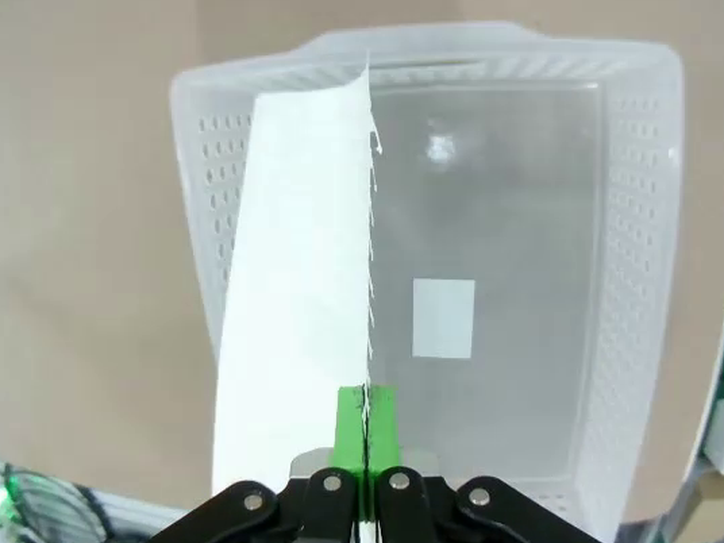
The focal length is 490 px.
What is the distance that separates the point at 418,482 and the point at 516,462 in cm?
24.4

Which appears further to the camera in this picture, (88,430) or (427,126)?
(88,430)

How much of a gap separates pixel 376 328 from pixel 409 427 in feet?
0.241

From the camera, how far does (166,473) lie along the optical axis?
0.368 metres

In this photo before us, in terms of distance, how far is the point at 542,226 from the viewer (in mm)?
256

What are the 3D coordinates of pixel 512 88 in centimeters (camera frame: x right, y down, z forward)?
(7.8, -9.6, 23.5)

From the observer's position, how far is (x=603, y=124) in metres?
0.231

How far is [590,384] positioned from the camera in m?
0.275

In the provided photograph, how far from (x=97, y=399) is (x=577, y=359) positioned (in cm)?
36.2

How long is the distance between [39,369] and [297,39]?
0.344 m

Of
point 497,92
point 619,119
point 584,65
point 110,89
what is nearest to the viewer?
point 584,65

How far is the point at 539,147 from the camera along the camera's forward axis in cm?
24.3

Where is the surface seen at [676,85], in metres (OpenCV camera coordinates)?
(0.123, -0.075, 0.156)

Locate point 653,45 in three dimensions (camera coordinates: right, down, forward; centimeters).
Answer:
(11.2, -8.9, 15.3)

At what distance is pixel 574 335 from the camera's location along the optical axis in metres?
0.272

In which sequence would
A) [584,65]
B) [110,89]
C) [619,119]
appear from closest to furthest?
[584,65], [619,119], [110,89]

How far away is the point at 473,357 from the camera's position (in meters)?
0.286

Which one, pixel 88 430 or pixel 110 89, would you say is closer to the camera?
pixel 110 89

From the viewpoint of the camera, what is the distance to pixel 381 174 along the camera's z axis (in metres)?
0.262

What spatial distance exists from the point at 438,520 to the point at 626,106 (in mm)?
205

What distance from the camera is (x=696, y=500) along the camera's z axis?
95.4 centimetres

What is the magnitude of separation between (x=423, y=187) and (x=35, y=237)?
11.36 inches
